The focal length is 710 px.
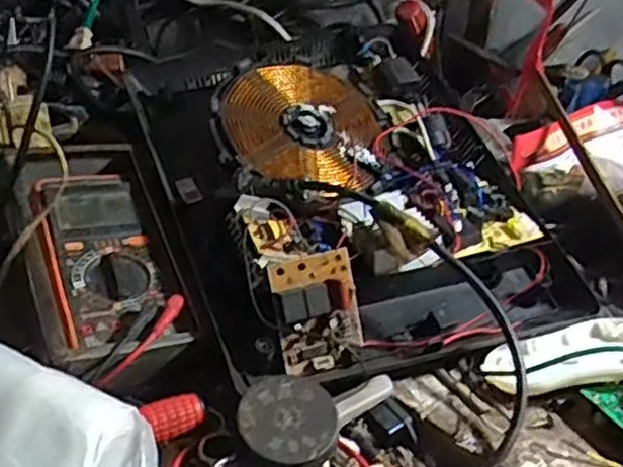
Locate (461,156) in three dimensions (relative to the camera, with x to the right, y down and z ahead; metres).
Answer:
(0.135, -0.070, 0.643)

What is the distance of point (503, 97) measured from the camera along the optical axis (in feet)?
2.986

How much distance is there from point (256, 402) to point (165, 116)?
0.326 meters

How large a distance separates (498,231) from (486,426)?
168 millimetres

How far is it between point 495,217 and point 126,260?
0.946 ft

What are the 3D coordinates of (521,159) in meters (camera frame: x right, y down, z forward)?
(0.212, -0.075, 0.722)

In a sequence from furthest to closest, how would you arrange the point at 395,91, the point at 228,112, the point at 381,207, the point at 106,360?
the point at 395,91 → the point at 228,112 → the point at 381,207 → the point at 106,360

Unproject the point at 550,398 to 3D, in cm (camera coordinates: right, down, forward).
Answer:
(16.3, 11.2, 48.6)

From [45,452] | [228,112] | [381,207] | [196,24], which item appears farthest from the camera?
[196,24]

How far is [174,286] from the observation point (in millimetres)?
503

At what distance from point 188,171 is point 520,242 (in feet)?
0.916

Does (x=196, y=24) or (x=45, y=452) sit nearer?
(x=45, y=452)

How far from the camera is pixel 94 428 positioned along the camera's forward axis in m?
0.298

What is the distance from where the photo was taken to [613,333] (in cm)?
52.1

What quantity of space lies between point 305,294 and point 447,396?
12.0cm

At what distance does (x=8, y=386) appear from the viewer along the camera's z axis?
0.298m

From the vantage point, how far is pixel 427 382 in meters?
0.498

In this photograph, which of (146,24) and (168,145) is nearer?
(168,145)

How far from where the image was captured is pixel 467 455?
0.440m

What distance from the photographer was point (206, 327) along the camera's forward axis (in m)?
0.471

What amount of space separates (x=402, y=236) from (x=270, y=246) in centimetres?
9.1

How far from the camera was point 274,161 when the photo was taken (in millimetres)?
577

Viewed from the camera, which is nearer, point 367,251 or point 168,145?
point 367,251
